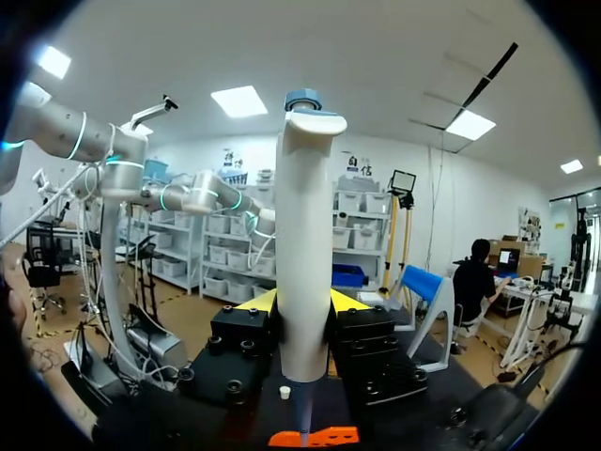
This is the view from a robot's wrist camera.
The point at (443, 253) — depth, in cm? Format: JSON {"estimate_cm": 246.6}
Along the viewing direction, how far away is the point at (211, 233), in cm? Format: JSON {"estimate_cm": 239.4}
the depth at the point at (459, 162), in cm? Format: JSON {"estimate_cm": 252.2}
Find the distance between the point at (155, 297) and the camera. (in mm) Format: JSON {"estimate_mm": 1952}
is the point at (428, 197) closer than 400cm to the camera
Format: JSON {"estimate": true}
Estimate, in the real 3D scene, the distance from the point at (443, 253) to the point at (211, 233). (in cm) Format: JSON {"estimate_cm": 336.3}
